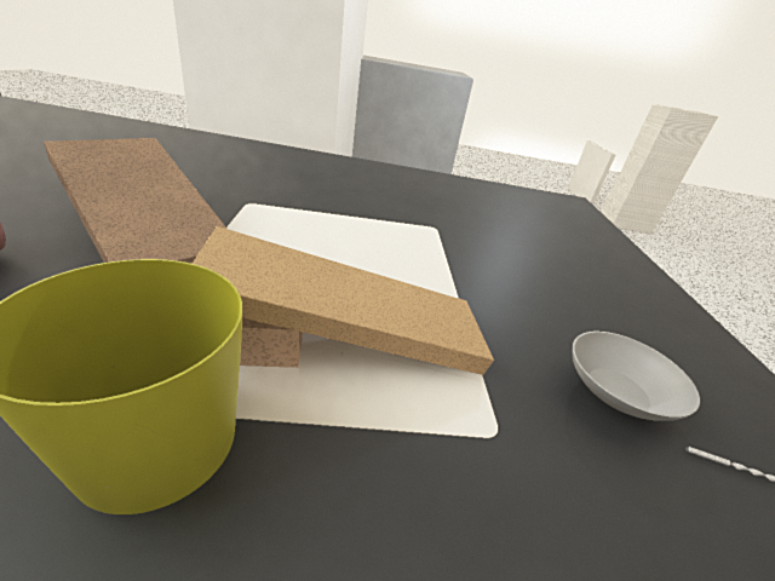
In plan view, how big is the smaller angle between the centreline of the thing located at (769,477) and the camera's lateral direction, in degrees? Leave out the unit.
19
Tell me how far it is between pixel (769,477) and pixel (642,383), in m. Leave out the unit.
0.086
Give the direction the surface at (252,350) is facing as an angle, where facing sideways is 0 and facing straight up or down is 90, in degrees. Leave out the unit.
0
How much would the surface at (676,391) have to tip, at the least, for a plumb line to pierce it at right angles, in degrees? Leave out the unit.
50
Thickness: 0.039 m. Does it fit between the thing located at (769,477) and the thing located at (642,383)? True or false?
false
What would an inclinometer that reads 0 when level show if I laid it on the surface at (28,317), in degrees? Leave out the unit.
85
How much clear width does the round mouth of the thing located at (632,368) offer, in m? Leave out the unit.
0.084
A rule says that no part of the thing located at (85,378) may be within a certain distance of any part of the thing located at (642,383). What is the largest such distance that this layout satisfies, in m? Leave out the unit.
0.230
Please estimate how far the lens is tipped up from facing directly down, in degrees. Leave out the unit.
57
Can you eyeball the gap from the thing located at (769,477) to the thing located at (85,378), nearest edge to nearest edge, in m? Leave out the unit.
0.289
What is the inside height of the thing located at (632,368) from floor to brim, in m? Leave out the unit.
0.022
